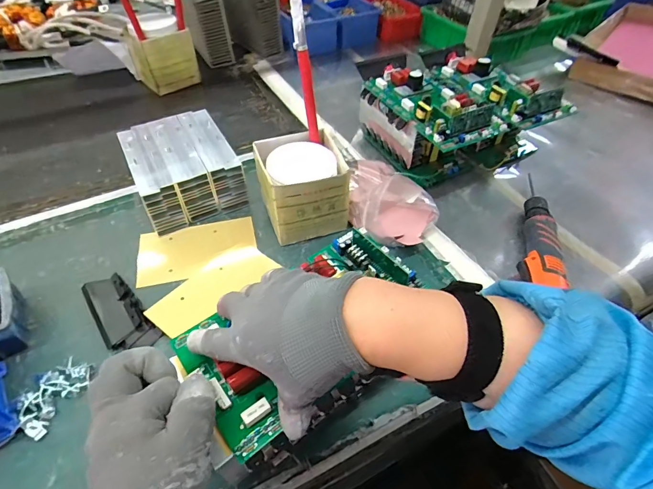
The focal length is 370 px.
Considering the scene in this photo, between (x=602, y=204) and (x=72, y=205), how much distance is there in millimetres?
820

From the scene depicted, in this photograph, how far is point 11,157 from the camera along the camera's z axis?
2.187ft

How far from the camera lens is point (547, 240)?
1.605 feet

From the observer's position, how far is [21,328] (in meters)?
0.42

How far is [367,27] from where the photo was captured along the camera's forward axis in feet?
3.11

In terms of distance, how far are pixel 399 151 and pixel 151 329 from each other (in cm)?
46.1

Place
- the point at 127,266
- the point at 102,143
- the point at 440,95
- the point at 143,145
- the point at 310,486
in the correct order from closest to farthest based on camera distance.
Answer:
1. the point at 310,486
2. the point at 127,266
3. the point at 143,145
4. the point at 440,95
5. the point at 102,143

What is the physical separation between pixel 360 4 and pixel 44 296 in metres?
0.97

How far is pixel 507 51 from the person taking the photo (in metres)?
0.86

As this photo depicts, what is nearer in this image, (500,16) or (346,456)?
(346,456)

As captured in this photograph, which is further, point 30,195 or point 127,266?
point 30,195

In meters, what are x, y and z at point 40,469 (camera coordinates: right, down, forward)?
(-0.268, 0.211, 0.350)

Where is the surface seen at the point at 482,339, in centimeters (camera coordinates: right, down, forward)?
(9.2, 5.6, 22.1)

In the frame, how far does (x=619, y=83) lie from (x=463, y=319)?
80.6 cm

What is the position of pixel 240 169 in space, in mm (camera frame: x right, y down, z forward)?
(-123, -106, 531)

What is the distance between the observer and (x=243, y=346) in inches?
10.11

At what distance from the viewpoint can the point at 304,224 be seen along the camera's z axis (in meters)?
0.52

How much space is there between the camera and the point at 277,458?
1.107ft

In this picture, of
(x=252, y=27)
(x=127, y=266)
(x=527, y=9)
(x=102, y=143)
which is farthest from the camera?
(x=252, y=27)

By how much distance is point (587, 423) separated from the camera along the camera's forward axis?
0.22 meters

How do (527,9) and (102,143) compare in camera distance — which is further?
(527,9)

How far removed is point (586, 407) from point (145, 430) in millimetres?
263

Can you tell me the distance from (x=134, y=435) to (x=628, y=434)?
0.934ft
